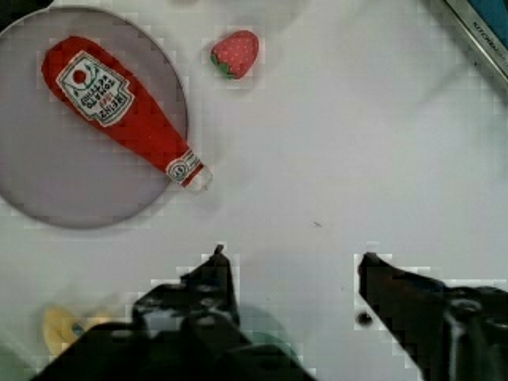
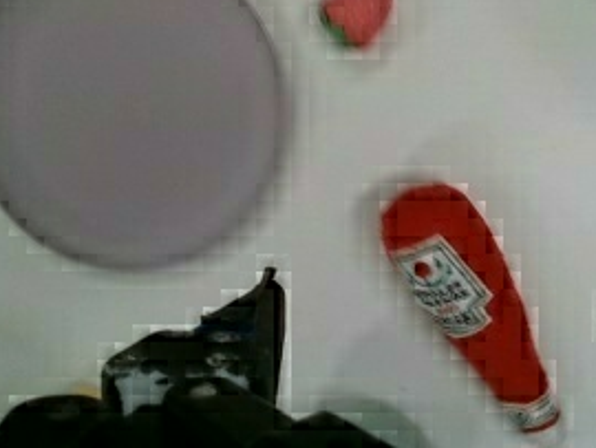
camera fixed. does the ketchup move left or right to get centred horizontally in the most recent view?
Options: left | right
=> left
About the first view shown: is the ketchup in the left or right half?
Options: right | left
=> left
